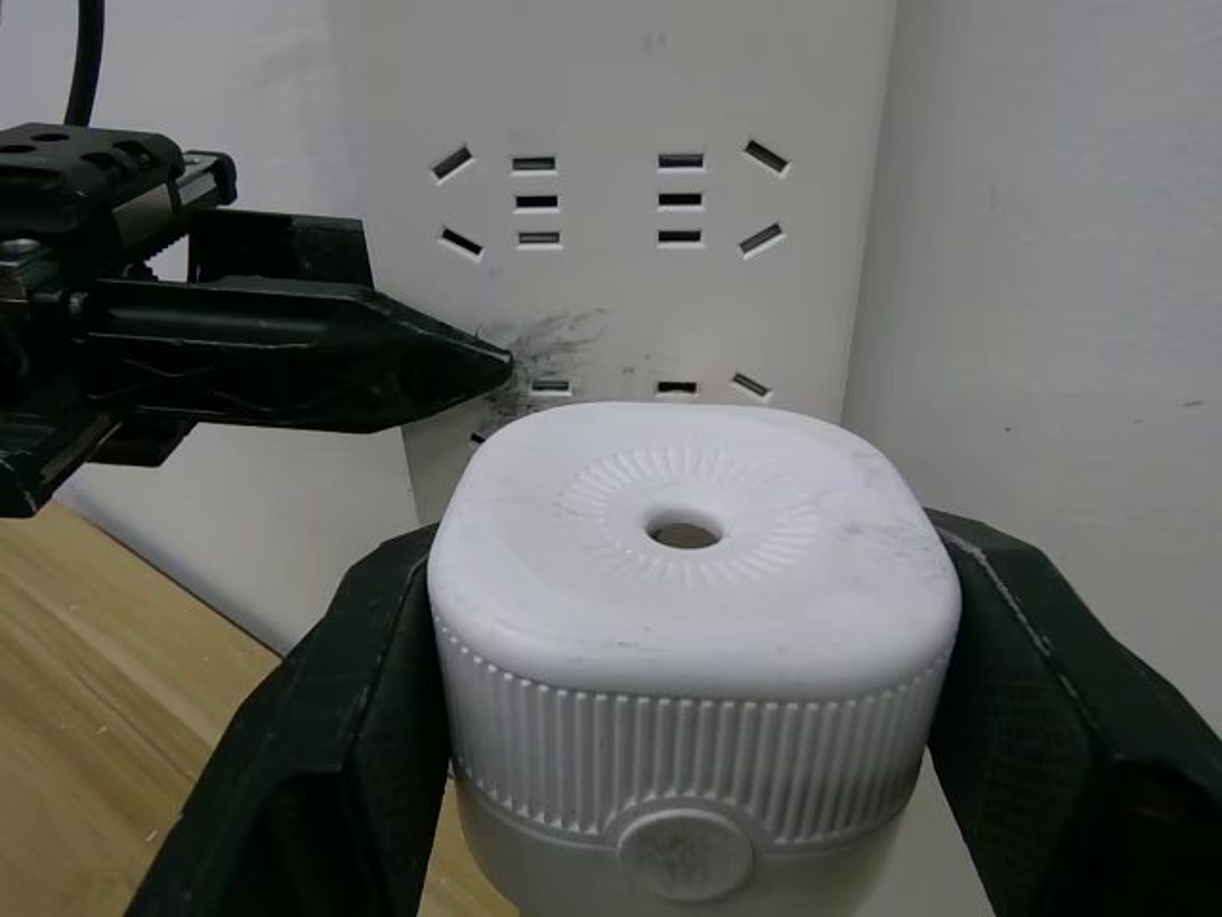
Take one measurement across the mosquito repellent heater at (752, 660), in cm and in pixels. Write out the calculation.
Physical size: about 4.9 cm
Opposite edges: (440, 660), (949, 660)
Apparent size = 949 - 440 = 509 px
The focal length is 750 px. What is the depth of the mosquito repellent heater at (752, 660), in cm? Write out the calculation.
Distance = focal length * physical size / apparent size = 750 * 4.9 / 509 = 7.2 cm
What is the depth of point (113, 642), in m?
0.42
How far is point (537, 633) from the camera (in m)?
0.07
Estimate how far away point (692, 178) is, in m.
0.13
